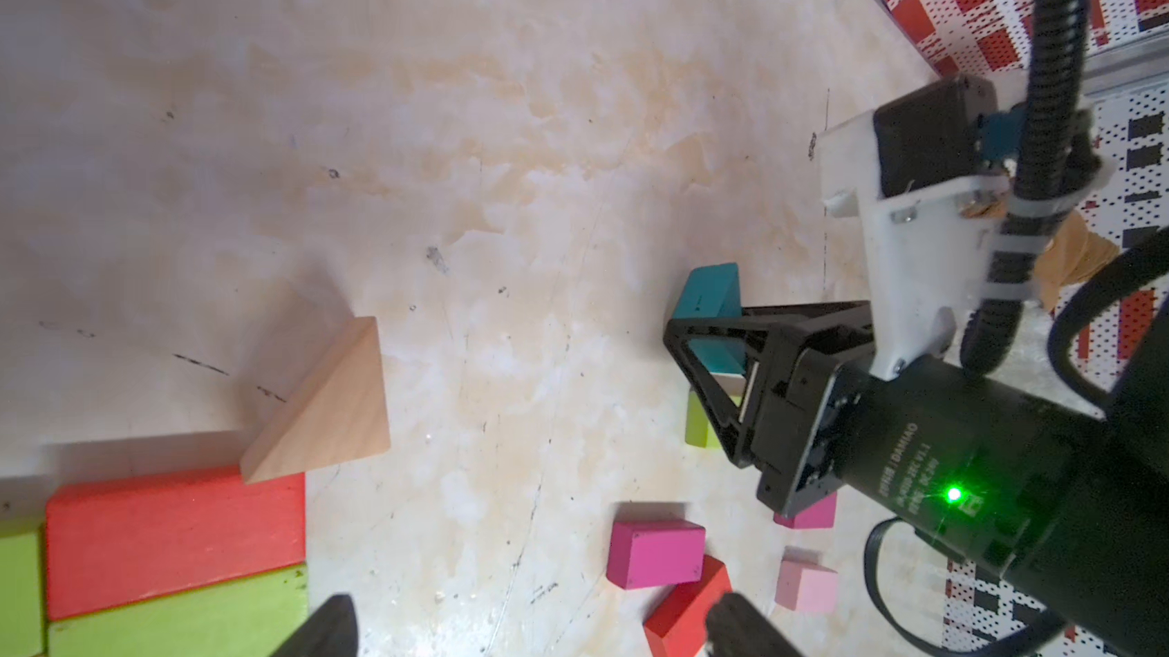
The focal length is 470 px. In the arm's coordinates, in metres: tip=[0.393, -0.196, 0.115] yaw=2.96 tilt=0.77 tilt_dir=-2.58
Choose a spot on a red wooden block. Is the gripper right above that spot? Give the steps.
Red wooden block: pixel (145, 539)
Spot straight below the gripper: (381, 504)
Gap right in the picture ≈ -0.069 m
Gap up in the picture ≈ 0.006 m (measured in the arm's xy plane; from this camera angle, the point appears below the landing spot)
Picture right, in the arm's axes = (cos(yaw), sin(yaw)) = (cos(2.96), sin(2.96)) = (-0.984, 0.181)
Picture up, in the arm's axes = (-sin(yaw), cos(yaw)) = (-0.181, -0.984)
Move = gap right × picture right + gap up × picture up = -0.069 × (-0.984, 0.181) + 0.006 × (-0.181, -0.984) = (0.067, -0.018) m
Goal = tip + move = (0.393, -0.196) + (0.067, -0.018) = (0.460, -0.214) m
Length of the move = √(0.067² + (-0.018)²) = 0.069 m
Lined up (within 0.02 m)? 0.069 ≥ 0.02, so no
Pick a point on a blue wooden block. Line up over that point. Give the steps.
Blue wooden block: pixel (712, 294)
Spot straight below the gripper: (381, 504)
Gap right in the picture ≈ 0.171 m
Gap up in the picture ≈ 0.084 m
Picture right, in the arm's axes = (cos(yaw), sin(yaw)) = (cos(2.96), sin(2.96)) = (-0.984, 0.181)
Picture up, in the arm's axes = (-sin(yaw), cos(yaw)) = (-0.181, -0.984)
Move = gap right × picture right + gap up × picture up = 0.171 × (-0.984, 0.181) + 0.084 × (-0.181, -0.984) = (-0.183, -0.052) m
Goal = tip + move = (0.393, -0.196) + (-0.183, -0.052) = (0.210, -0.248) m
Length of the move = √((-0.183)² + (-0.052)²) = 0.190 m
Lined up already (within 0.02 m)? 0.190 ≥ 0.02, so no
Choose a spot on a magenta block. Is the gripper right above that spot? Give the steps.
Magenta block: pixel (657, 553)
Spot straight below the gripper: (381, 504)
Gap right in the picture ≈ 0.138 m
Gap up in the picture ≈ -0.044 m
Picture right, in the arm's axes = (cos(yaw), sin(yaw)) = (cos(2.96), sin(2.96)) = (-0.984, 0.181)
Picture up, in the arm's axes = (-sin(yaw), cos(yaw)) = (-0.181, -0.984)
Move = gap right × picture right + gap up × picture up = 0.138 × (-0.984, 0.181) + (-0.044) × (-0.181, -0.984) = (-0.128, 0.068) m
Goal = tip + move = (0.393, -0.196) + (-0.128, 0.068) = (0.265, -0.128) m
Length of the move = √((-0.128)² + 0.068²) = 0.145 m
Lined up (within 0.02 m)? 0.145 ≥ 0.02, so no
